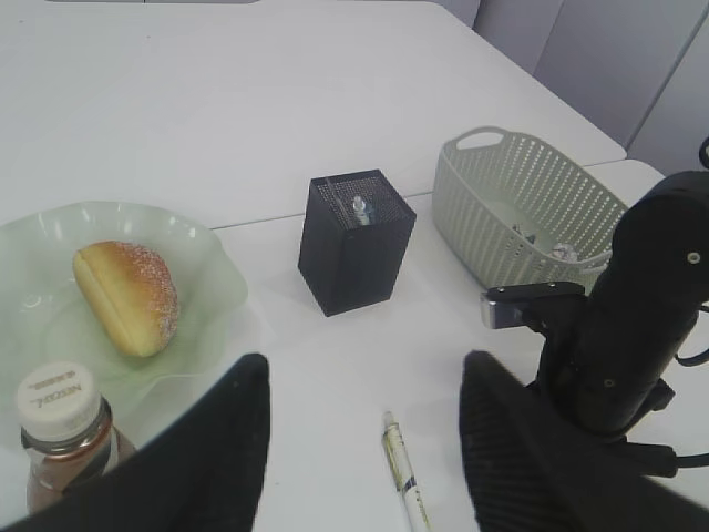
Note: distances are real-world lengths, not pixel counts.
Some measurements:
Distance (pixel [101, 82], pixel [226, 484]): 0.766 meters.
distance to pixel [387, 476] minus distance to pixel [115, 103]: -0.299 meters.
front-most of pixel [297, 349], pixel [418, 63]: Pixel [297, 349].
